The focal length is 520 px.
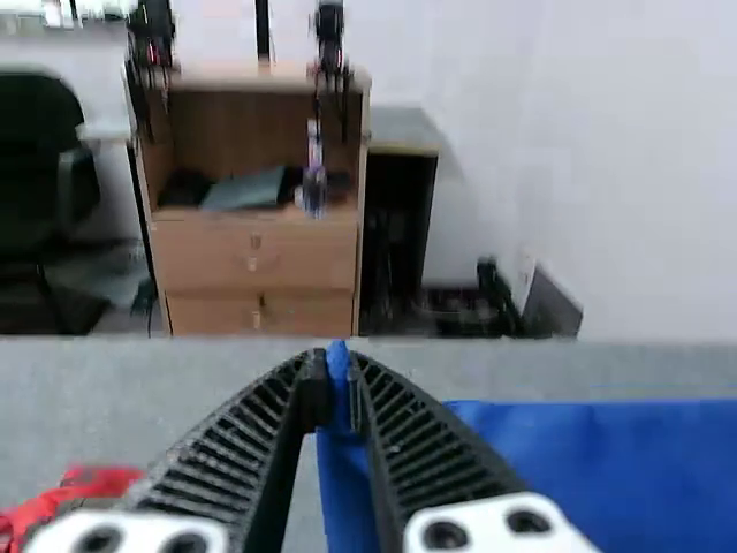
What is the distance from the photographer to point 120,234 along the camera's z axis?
236.6cm

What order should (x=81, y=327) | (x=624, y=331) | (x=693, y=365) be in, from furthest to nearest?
1. (x=81, y=327)
2. (x=624, y=331)
3. (x=693, y=365)

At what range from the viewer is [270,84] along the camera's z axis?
142.2 centimetres

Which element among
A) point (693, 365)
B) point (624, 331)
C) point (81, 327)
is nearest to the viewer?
point (693, 365)

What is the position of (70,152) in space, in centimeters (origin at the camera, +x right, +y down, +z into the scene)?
(-100.0, -41.4, 186.2)

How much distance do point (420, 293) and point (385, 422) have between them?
2090 millimetres

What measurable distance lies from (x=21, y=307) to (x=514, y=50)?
2.01 metres

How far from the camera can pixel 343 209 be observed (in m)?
1.57

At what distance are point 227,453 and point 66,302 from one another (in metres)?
2.28

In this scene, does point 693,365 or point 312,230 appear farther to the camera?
point 312,230

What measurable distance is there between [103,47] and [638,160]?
72.53 inches

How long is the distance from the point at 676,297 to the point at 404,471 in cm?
124.9

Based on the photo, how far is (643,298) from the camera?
1.25 meters

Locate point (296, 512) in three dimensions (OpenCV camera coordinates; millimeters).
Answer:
(-51, 217, 472)

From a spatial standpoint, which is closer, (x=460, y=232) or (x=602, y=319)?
(x=602, y=319)

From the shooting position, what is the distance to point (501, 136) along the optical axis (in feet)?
6.49

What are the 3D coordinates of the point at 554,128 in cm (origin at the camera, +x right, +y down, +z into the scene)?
(64.9, -45.7, 170.2)

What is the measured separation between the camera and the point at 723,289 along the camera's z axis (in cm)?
99.8

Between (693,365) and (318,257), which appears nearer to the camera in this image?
(693,365)

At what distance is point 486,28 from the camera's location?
1827 mm

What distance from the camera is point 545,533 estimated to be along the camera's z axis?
72 millimetres

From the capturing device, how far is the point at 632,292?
1.29m

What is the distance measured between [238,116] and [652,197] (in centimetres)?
117.4
